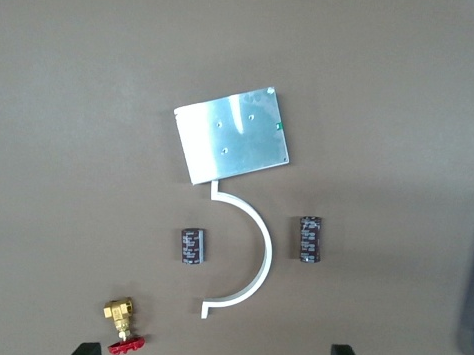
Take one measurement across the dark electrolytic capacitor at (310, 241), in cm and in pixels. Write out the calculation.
Real size ~ 6.4 cm
Endpoints: (310, 216), (310, 262)
Size in pixels = 262 - 216 = 46 px
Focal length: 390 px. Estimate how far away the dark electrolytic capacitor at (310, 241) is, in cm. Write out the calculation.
Distance = focal length * real size / size in pixels = 390 * 6.4 / 46 = 54.3 cm
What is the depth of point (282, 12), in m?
0.507
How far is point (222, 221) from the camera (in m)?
0.555
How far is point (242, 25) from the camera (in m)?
0.509
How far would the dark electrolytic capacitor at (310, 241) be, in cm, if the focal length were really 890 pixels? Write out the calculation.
Distance = focal length * real size / size in pixels = 890 * 6.4 / 46 = 123.8 cm
